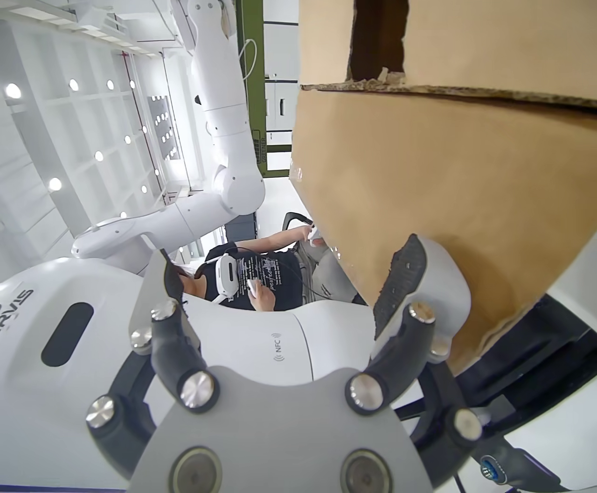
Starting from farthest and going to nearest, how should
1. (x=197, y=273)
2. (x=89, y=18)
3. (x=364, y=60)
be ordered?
1. (x=89, y=18)
2. (x=197, y=273)
3. (x=364, y=60)

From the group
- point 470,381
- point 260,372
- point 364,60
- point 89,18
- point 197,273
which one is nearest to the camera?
point 364,60

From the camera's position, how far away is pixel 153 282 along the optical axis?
0.312ft

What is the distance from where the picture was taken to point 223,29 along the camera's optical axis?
34.5cm

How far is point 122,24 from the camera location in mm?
4726

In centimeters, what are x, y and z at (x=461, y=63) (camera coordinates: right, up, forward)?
(7.1, 7.1, 8.2)

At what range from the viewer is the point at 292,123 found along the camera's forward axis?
5.858 ft

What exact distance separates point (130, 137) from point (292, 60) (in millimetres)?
6139

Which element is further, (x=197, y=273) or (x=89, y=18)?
(x=89, y=18)

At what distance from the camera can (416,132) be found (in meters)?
0.114

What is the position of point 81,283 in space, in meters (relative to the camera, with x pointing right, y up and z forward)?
(-0.234, -0.052, 0.239)

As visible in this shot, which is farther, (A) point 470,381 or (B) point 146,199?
(B) point 146,199

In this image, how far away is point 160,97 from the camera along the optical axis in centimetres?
582.6

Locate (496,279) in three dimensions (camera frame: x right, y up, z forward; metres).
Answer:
(0.086, -0.018, 0.086)

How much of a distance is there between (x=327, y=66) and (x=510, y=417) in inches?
31.24

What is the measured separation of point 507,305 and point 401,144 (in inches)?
3.75

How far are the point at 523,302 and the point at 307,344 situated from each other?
0.837ft

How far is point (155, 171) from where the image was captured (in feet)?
21.755

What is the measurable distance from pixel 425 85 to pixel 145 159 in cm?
780.1

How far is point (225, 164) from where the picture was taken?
1.477 feet

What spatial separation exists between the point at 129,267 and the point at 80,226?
18.692ft

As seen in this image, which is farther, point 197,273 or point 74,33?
point 74,33

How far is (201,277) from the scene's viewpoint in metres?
0.911
